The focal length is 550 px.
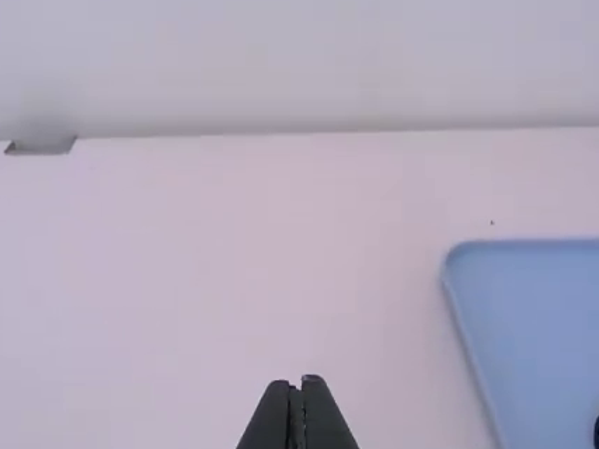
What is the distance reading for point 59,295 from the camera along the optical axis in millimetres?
373

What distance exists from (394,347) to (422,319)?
0.032 metres

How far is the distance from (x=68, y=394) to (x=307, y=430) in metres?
0.278

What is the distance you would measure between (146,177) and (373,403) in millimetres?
297

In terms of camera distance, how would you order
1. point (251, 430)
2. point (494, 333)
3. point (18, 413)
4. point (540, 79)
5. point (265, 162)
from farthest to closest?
1. point (540, 79)
2. point (265, 162)
3. point (494, 333)
4. point (18, 413)
5. point (251, 430)

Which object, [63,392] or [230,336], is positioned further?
[230,336]

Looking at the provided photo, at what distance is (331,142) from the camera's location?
21.58 inches

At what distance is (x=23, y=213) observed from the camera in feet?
1.473

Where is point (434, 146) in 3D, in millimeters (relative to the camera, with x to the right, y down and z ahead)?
(133, -77, 542)

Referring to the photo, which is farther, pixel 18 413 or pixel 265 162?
pixel 265 162

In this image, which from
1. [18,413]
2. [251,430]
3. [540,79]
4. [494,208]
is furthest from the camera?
[540,79]

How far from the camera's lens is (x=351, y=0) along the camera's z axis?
507 millimetres

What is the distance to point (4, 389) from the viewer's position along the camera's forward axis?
31.3 centimetres

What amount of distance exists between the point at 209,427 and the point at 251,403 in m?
0.026

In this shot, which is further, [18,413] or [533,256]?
[533,256]

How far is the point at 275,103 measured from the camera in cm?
56.7

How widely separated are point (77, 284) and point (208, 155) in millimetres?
195

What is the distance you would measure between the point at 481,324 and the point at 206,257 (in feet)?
0.641

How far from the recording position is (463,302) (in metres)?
0.358

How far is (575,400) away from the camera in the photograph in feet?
0.990

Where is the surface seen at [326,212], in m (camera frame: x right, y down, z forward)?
(0.022, -0.010, 0.451)

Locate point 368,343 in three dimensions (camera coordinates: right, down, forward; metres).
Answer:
(0.042, 0.073, 0.341)

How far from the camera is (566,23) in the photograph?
0.524 m
